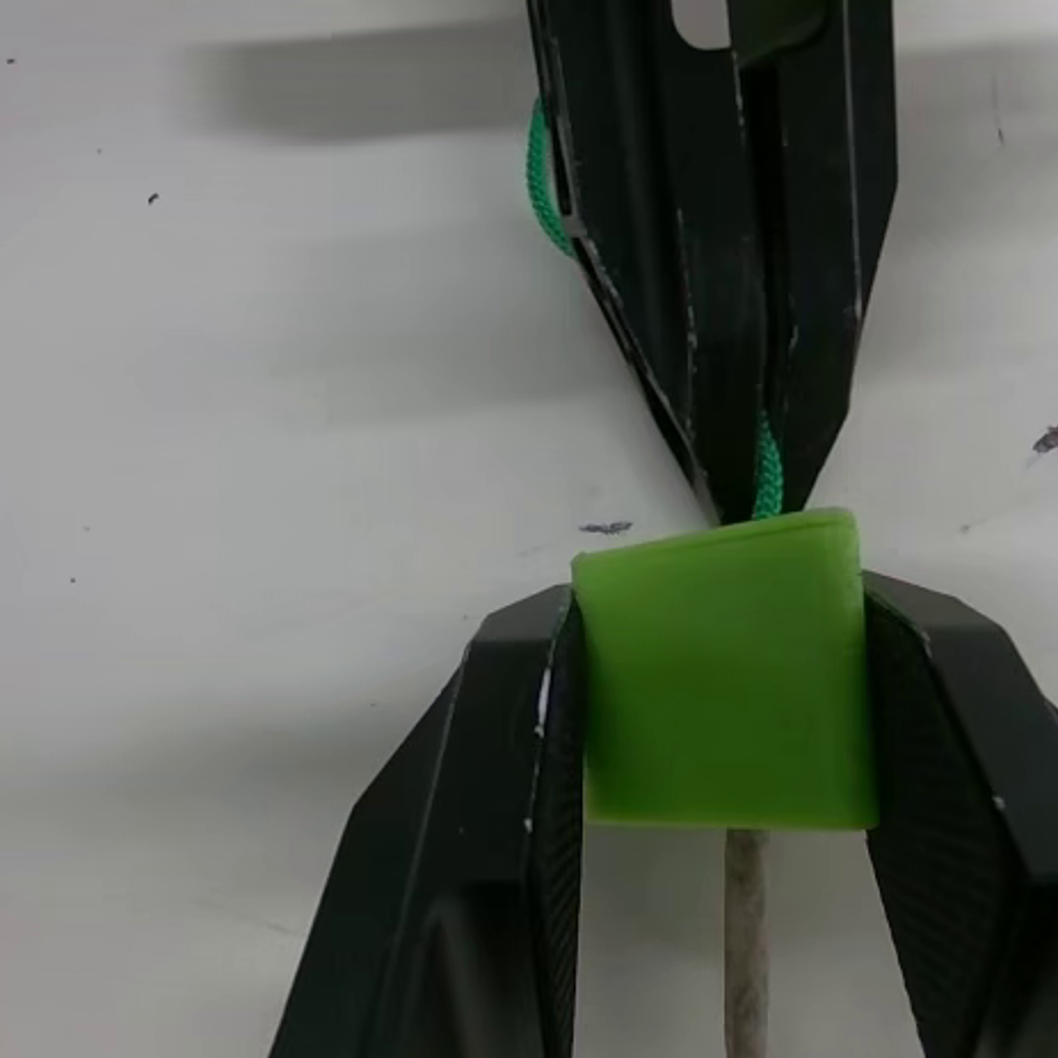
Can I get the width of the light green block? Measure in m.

0.026 metres.

